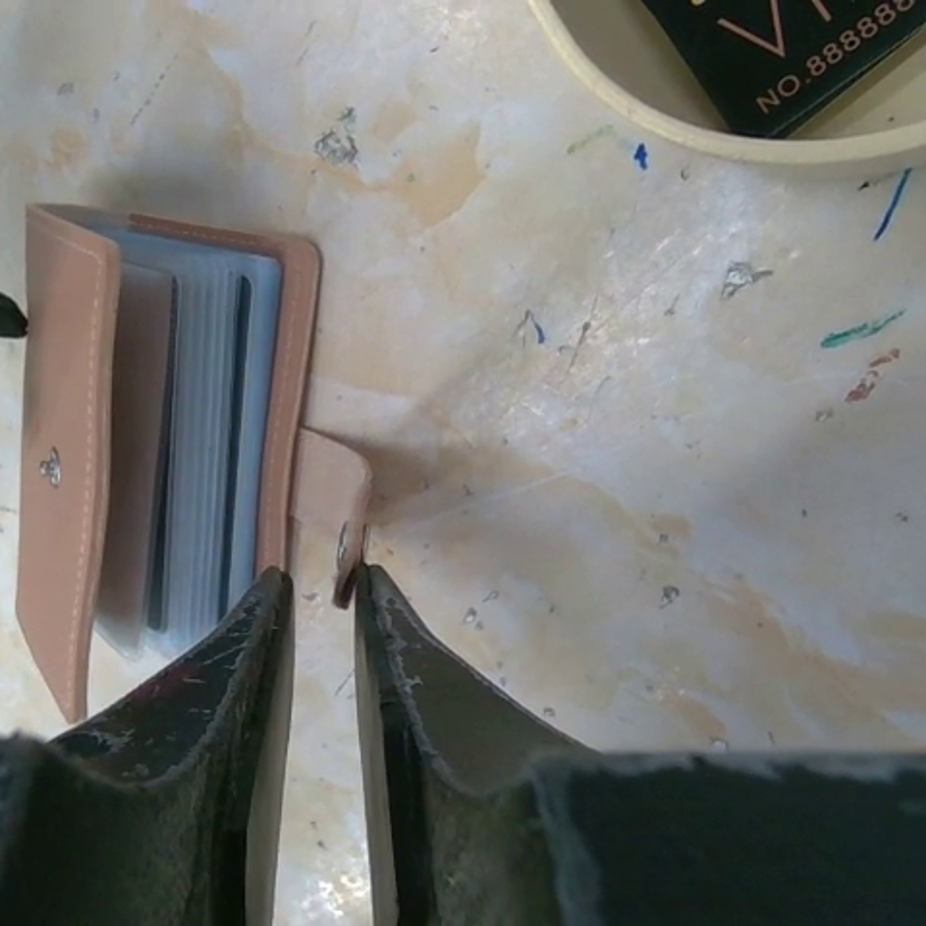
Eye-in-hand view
### In normalised coordinates running from -1 at the right edge to +1 at the left edge, is the card holder @ <103, 328>'s horizontal coordinate negative or positive?
positive

### Which half, bottom or top, does the black credit card @ <774, 53> occupy after the frame is given a three-quarter turn clockwise?
top

